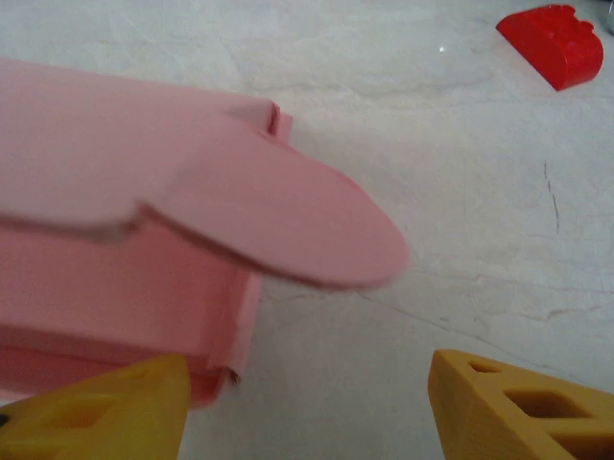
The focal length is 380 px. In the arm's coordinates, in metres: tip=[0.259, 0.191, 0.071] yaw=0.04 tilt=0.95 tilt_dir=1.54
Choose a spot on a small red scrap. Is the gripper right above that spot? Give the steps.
Small red scrap: pixel (559, 43)
Going straight down, the gripper lands at: (293, 393)
Error right in the image ~ 0.159 m
Error up in the image ~ 0.193 m
Image right, in the arm's axes = (cos(yaw), sin(yaw)) = (cos(0.04), sin(0.04)) = (0.999, 0.040)
Image up, in the arm's axes = (-sin(yaw), cos(yaw)) = (-0.040, 0.999)
Move = error right * image right + error up * image up = 0.159 * (0.999, 0.040) + 0.193 * (-0.040, 0.999) = (0.151, 0.199) m
New position = tip + move = (0.259, 0.191) + (0.151, 0.199) = (0.410, 0.390) m
Length of the move = sqrt(0.151**2 + 0.199**2) = 0.250 m
Lined up (within 0.02 m)? 0.250 >= 0.02, so no
